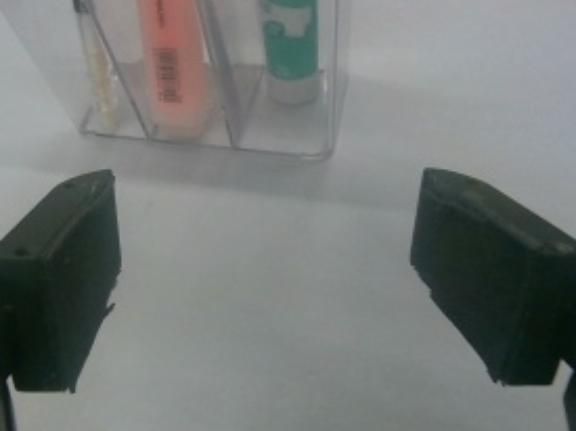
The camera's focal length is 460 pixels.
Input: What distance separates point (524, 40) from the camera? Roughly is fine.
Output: about 23 cm
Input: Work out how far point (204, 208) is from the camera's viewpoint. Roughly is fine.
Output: about 19 cm
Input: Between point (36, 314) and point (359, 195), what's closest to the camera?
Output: point (36, 314)
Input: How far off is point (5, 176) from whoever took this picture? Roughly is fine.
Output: about 20 cm
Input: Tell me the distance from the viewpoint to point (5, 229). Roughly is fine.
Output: about 19 cm
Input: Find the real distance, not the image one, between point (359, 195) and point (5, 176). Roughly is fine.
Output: about 16 cm
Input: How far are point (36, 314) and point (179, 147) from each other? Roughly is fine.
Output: about 15 cm
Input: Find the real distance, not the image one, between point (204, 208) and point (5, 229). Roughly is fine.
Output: about 9 cm
